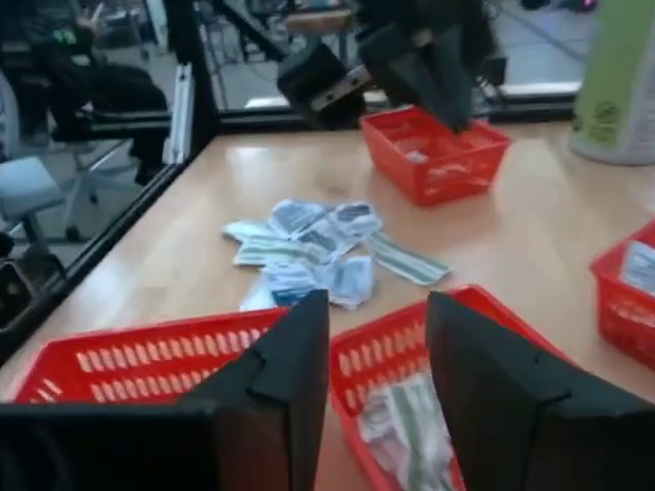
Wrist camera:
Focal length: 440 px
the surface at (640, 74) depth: 42.7 centimeters
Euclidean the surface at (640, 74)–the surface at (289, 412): 51.4 centimeters
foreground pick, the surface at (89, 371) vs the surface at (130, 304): The surface at (89, 371)
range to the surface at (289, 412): 6.4 centimeters
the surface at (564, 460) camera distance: 5.5 centimeters
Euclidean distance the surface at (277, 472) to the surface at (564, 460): 3.7 centimeters
